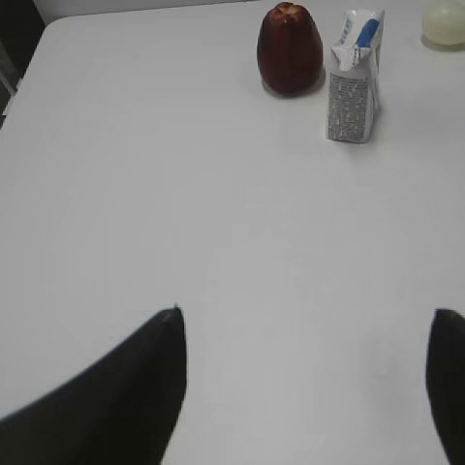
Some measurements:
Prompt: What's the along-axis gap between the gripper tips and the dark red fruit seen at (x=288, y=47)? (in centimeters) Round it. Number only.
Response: 39

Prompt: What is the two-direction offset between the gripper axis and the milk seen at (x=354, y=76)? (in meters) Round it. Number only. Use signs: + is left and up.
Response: [-0.04, 0.05]

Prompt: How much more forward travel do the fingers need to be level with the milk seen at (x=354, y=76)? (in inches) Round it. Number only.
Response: 12

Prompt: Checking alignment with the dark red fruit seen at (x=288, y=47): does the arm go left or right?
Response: left

